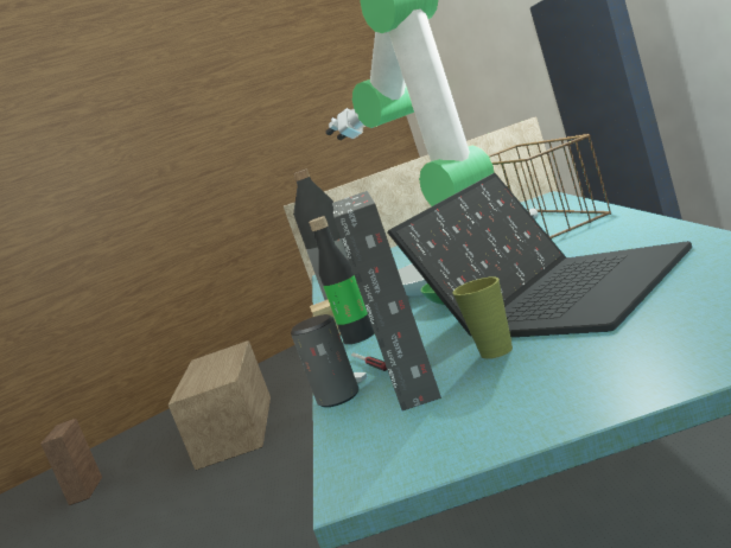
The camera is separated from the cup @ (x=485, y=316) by 40.9 in.
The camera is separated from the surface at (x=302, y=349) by 42.1 in.
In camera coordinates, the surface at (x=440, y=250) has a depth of 48.1 in.
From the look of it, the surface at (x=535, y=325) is 43.2 in from the camera.
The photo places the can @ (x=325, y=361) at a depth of 42.0 in.
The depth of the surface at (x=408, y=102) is 71.0 in.
